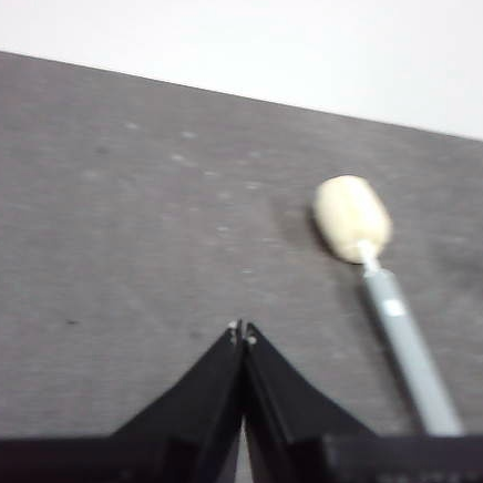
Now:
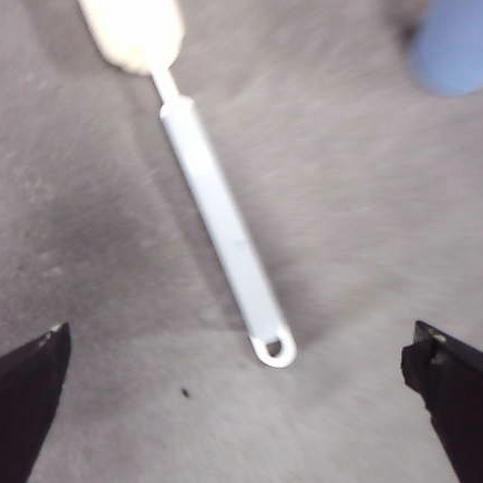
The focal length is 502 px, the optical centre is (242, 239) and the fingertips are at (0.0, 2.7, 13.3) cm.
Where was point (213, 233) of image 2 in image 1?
[403, 359]
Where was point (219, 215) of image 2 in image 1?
[409, 349]
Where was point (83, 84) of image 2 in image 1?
[303, 254]
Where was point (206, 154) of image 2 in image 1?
[400, 309]
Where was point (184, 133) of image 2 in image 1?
[384, 291]
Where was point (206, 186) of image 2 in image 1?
[399, 327]
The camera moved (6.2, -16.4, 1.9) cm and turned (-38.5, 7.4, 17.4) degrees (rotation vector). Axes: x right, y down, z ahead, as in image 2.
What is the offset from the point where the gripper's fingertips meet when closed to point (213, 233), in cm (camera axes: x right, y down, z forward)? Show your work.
Match in image 1: (403, 359)
Lens distortion: small
Without the rotation = (403, 359) rotated by (38.5, -7.4, -17.4) degrees = (320, -39)
Disparity in y = -39 - 233 = -272 px
Pixels from centre = -39 - 239 = -278 px
Depth = (focal length · move down - pixels from centre · move ahead) / disparity = (502 · (-16.4) - (-278) · 1.9) / (-272) = (-8232.8 - (-528.2)) / (-272) = -7704.6 / (-272) = 28.3 cm
Right of the camera = (x - centre x) · depth / focal length = (213 - 242) · 28.3 / 502 = -1.6 cm
Down from the camera = (y - centre y) · depth / focal length = (233 - 239) · 28.3 / 502 = -0.3 cm
From the fingertips = (right, down, depth) - fingertips = (-1.6, -0.3, 28.3) - (0.0, 2.7, 13.3) = (-1.6, -3.0, 15.0) cm
Would the fingertips close on that exact spot? no
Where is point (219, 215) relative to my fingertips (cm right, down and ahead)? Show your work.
Match in image 1: (409, 349)
Lens distortion: small
Without the rotation = (409, 349) rotated by (38.5, -7.4, -17.4) degrees = (325, -53)
Disparity in y = -53 - 215 = -268 px
Pixels from centre = -53 - 239 = -292 px
Depth = (focal length · move down - pixels from centre · move ahead) / disparity = (502 · (-16.4) - (-292) · 1.9) / (-268) = (-8232.8 - (-554.8)) / (-268) = -7678 / (-268) = 28.6 cm
Right of the camera = (x - centre x) · depth / focal length = (219 - 242) · 28.6 / 502 = -1.3 cm
Down from the camera = (y - centre y) · depth / focal length = (215 - 239) · 28.6 / 502 = -1.4 cm
From the fingertips = (right, down, depth) - fingertips = (-1.3, -1.4, 28.6) - (0.0, 2.7, 13.3) = (-1.3, -4.1, 15.3) cm
Would the fingertips close on that exact spot? no
